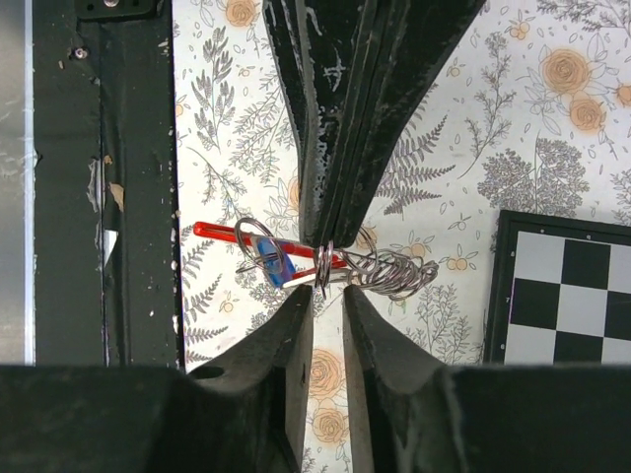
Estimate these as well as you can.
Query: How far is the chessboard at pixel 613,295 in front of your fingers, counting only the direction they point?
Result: About 93 millimeters along the axis.
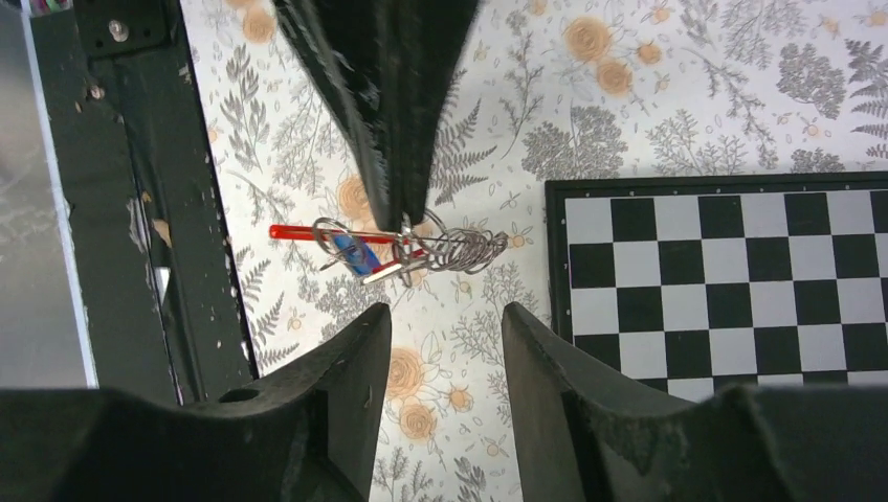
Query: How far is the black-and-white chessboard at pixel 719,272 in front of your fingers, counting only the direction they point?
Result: About 135 millimeters along the axis.
